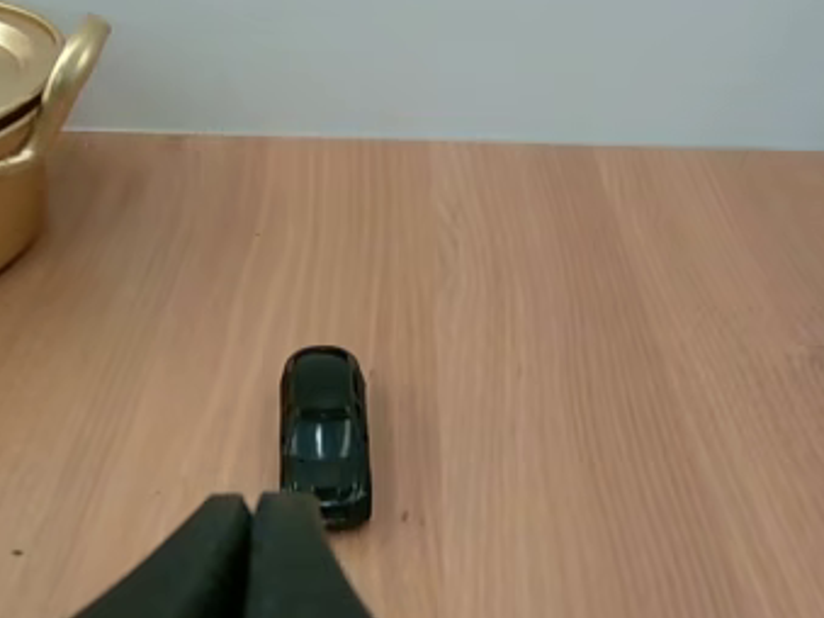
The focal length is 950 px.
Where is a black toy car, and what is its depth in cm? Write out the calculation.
Pixel: (324, 427)
Edges: (280, 436), (368, 436)
Span in the image = 368 - 280 = 88 px
Physical span: about 2.6 cm
Depth = focal length * physical span / span in the image = 950 * 2.6 / 88 = 28.1 cm
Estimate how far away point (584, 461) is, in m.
0.303
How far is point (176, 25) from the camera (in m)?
0.463
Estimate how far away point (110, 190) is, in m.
0.444
